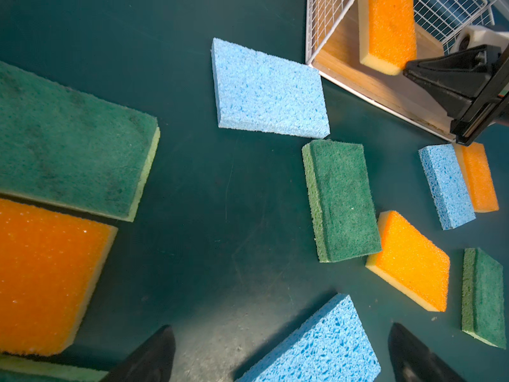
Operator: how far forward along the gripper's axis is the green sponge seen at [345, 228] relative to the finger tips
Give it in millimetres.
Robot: about 111 millimetres
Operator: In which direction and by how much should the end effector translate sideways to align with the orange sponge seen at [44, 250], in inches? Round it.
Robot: left 5 inches
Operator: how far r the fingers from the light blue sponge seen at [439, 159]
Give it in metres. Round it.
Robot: about 0.34 metres
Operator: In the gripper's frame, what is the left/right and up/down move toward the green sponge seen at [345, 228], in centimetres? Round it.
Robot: right 6 centimetres; down 3 centimetres
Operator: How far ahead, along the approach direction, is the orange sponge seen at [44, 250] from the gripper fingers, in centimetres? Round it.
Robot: about 3 centimetres
